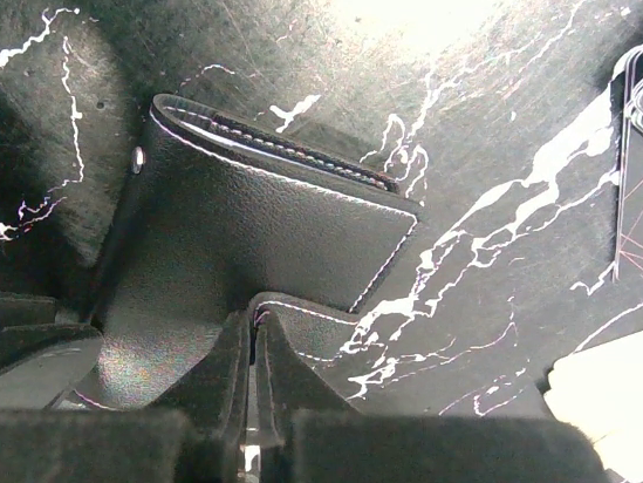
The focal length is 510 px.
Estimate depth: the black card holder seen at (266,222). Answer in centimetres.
13.8 centimetres
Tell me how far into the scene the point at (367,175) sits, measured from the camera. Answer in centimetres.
14.5 centimetres
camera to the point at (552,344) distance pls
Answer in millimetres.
214 millimetres
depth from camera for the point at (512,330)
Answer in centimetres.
20.3 centimetres
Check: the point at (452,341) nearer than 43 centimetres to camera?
yes
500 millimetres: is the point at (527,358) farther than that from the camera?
no
